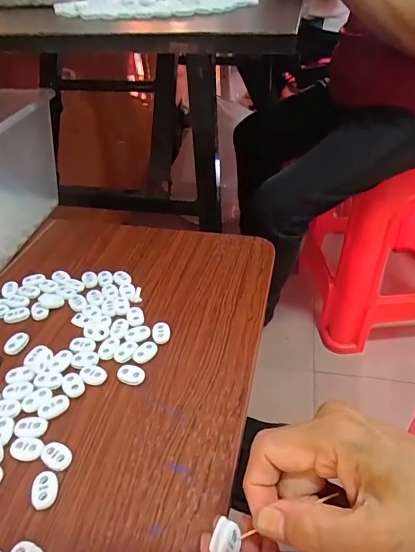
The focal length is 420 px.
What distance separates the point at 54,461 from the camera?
29.3cm

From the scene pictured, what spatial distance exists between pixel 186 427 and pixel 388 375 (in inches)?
30.06

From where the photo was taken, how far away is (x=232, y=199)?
4.621ft

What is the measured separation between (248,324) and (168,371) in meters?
0.086

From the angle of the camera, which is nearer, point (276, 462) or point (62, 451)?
point (276, 462)

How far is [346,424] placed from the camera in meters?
0.216

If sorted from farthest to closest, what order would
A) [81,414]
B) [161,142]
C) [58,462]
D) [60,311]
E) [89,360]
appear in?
[161,142], [60,311], [89,360], [81,414], [58,462]

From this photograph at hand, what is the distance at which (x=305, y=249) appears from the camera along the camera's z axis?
47.34 inches

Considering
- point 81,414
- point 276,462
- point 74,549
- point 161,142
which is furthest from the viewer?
point 161,142

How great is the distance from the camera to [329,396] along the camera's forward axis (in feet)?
3.044

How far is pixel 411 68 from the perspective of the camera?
0.651 meters

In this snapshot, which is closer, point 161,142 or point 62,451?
point 62,451

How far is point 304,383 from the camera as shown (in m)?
0.948

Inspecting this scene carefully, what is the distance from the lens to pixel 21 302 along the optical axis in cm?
42.1

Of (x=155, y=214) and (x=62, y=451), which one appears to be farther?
(x=155, y=214)

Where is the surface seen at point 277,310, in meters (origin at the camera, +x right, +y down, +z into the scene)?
(0.191, 0.092, 1.132)

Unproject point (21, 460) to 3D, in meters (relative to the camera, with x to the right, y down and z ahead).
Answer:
(-0.126, 0.126, 0.297)

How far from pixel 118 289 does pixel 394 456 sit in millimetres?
293

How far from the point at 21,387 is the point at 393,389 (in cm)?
81.4

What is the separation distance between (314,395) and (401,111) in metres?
0.603

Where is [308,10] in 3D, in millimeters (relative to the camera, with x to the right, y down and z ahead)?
(398, -1051, 1588)

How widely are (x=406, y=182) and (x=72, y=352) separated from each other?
69.5 cm

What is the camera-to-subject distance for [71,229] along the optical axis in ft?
1.771
